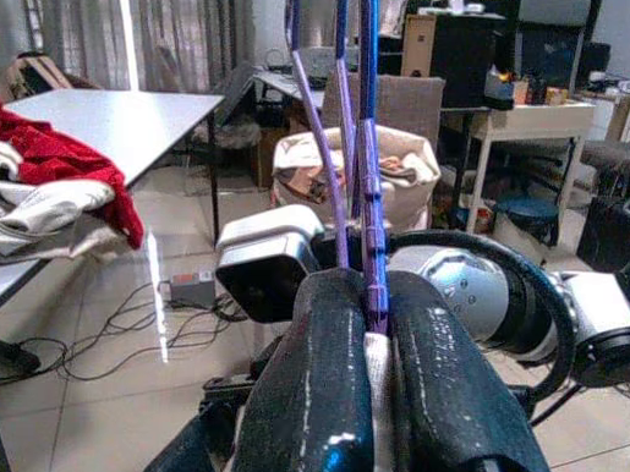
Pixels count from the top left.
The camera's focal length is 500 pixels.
Input: Report the depth value at the point at x=81, y=365.
Output: 1.380 meters.
Input: Please report the distance between the lens and the point at x=91, y=345.
Output: 1.454 meters.
Input: Distance from the point at x=81, y=365 to the point at x=15, y=262?
Output: 0.828 meters.
Input: Distance of the point at x=61, y=174 from camera < 1 meter?
Output: Yep.
Input: Give the 3D distance separating the point at x=371, y=379 and the point at x=61, y=174.
Output: 0.839 meters.
